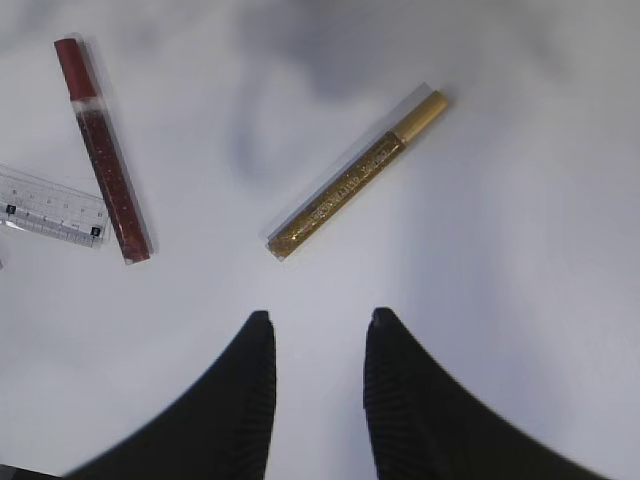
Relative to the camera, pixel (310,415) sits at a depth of 320 mm.
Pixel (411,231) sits 291 mm from the camera.
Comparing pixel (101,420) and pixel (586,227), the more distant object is pixel (101,420).
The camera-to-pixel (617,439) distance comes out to 310 mm.
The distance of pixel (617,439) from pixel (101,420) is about 334 mm.
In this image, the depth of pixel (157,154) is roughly 291 mm.
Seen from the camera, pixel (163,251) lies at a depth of 304 mm.
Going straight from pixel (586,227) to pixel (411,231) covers 99 mm.
